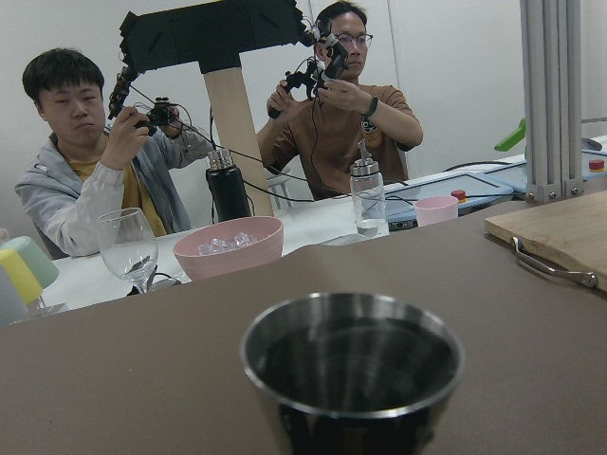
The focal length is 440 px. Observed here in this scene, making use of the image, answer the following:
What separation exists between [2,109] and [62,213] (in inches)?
51.77

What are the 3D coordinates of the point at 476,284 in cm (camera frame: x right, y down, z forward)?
(16.5, 5.3, 42.3)

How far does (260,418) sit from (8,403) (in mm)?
240

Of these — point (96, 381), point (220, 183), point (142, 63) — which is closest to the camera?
point (96, 381)

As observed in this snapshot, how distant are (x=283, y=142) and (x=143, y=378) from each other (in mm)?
1265

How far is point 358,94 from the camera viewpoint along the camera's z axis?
1.26 metres

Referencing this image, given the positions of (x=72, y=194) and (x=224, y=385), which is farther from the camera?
(x=72, y=194)

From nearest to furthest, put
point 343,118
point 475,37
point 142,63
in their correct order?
point 142,63
point 343,118
point 475,37

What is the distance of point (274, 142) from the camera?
152.1 centimetres

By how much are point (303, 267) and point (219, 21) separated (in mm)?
748

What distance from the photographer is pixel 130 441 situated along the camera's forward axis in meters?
0.31

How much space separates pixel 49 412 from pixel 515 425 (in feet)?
1.13

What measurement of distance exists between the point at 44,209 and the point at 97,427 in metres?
1.11

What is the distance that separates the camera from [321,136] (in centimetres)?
152.6

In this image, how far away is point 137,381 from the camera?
375 millimetres

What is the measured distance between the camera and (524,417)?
10.24 inches

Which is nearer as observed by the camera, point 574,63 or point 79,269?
point 574,63

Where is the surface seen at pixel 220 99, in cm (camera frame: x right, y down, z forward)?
(-20.6, -32.3, 108.7)

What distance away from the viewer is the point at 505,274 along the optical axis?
0.43 metres

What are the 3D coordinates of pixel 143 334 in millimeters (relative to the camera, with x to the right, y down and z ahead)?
(-166, 108, 457)

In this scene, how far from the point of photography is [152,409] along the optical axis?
1.097ft

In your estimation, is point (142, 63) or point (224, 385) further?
point (142, 63)

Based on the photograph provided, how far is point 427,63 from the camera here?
246.2 centimetres
